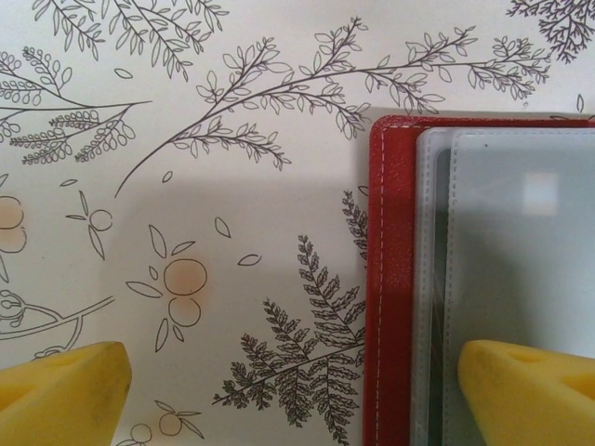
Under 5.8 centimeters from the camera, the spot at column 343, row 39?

No.

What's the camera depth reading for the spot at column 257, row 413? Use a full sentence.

The spot at column 257, row 413 is at a depth of 10.4 centimeters.

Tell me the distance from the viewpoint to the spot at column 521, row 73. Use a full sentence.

From the viewpoint of this photo, the spot at column 521, row 73 is 10.3 centimeters away.

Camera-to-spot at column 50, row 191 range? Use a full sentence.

The spot at column 50, row 191 sits 10.8 centimeters from the camera.

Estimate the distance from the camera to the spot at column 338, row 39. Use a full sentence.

The scene depth at the spot at column 338, row 39 is 10.5 centimeters.

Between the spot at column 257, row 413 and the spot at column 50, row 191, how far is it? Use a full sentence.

Measured point to point, the spot at column 50, row 191 and the spot at column 257, row 413 are 9.0 centimeters apart.

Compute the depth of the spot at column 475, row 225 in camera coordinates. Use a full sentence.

Seen from the camera, the spot at column 475, row 225 lies at a depth of 8.9 centimeters.

